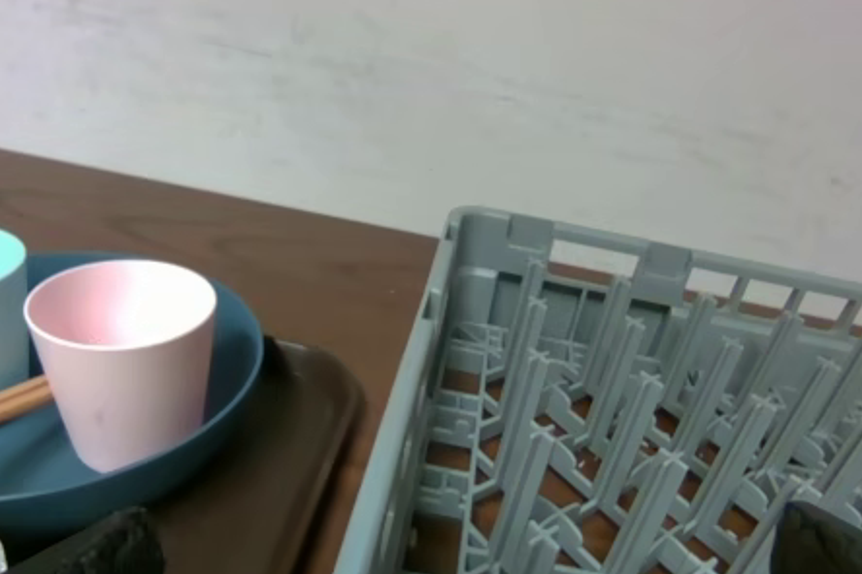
(1) If the dark-blue plate at (12, 478) were pushed directly toward the centre of the photo, which way would it move in the image, left or right?
Solution: right
(2) If you read the photo like a line of English text, does the pink cup come before or after the middle?
Solution: before
